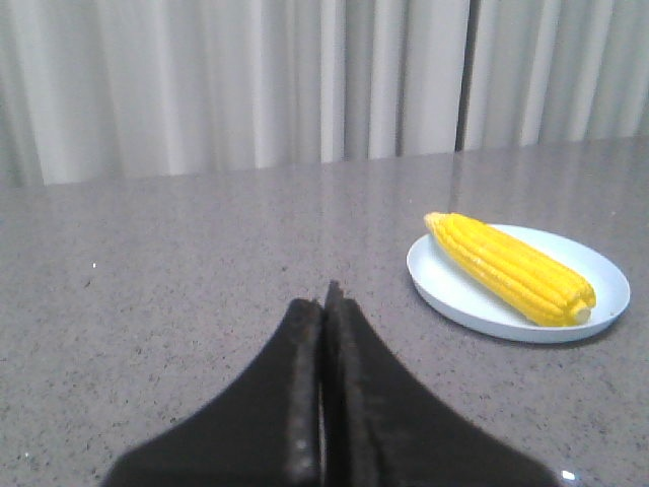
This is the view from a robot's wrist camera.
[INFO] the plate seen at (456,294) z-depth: 43 cm
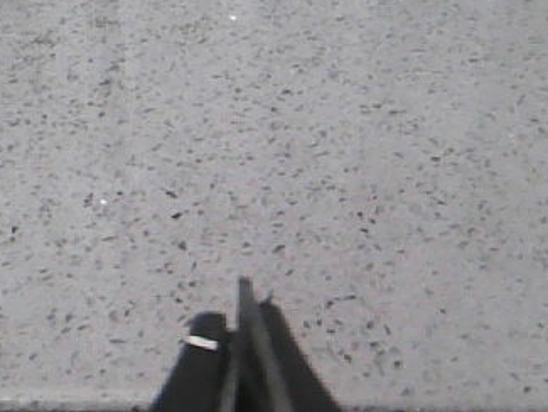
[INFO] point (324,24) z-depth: 29 cm
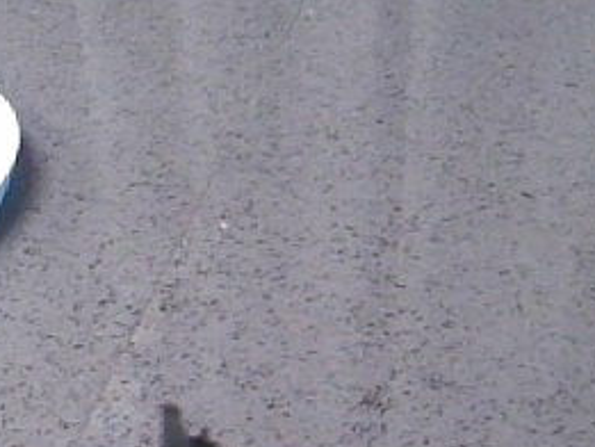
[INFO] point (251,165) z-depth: 47 cm
